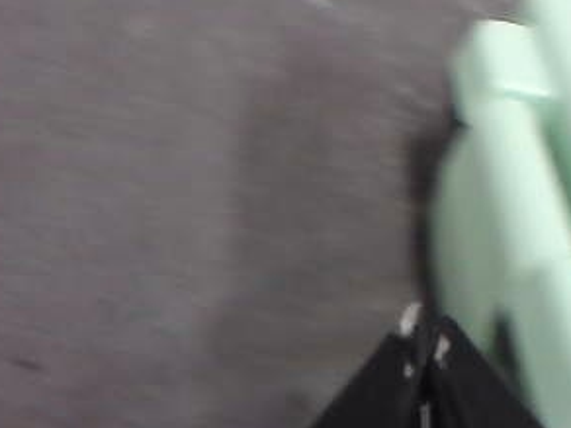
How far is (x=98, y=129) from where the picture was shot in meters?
0.338

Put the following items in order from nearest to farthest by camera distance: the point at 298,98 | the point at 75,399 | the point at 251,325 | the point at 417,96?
the point at 75,399, the point at 251,325, the point at 298,98, the point at 417,96

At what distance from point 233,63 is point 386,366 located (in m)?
0.303

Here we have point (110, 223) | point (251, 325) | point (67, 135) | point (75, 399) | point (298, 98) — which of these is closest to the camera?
point (75, 399)

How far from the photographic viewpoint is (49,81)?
0.355 m

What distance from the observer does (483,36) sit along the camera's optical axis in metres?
0.301

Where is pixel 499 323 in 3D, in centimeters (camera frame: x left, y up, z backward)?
(-5.7, -2.9, -23.4)

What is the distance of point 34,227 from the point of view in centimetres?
29.3

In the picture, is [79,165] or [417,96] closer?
[79,165]

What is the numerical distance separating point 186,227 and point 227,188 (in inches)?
1.07

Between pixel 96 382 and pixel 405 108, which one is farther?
pixel 405 108

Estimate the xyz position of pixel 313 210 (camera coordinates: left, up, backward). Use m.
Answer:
(-0.010, 0.001, -0.330)

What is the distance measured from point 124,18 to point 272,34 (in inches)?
2.65

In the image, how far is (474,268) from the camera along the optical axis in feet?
0.843

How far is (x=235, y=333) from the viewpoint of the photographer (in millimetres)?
278

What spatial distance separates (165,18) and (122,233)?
0.146 m

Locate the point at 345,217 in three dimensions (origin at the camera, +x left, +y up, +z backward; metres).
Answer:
(-0.022, -0.002, -0.330)

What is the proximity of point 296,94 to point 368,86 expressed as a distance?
0.039 m

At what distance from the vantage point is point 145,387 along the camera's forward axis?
0.843 ft

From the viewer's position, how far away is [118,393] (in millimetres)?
254

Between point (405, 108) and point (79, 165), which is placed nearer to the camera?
point (79, 165)

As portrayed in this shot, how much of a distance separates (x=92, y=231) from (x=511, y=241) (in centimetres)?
13.6

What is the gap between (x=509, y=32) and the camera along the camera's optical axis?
304mm
